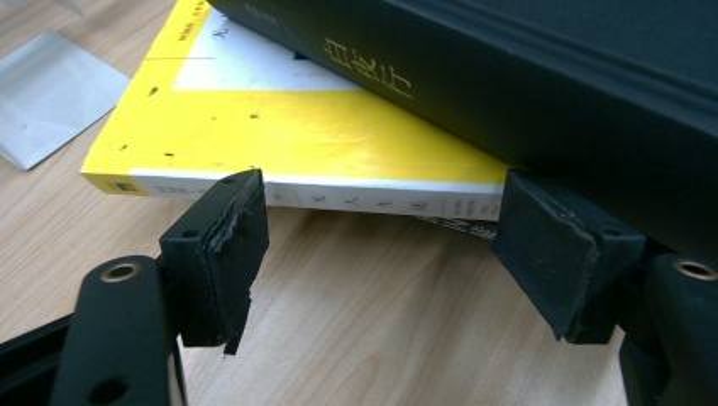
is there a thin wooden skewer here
no

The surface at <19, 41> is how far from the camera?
0.298m

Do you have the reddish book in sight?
no

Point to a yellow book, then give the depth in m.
<295, 127>, 0.126m

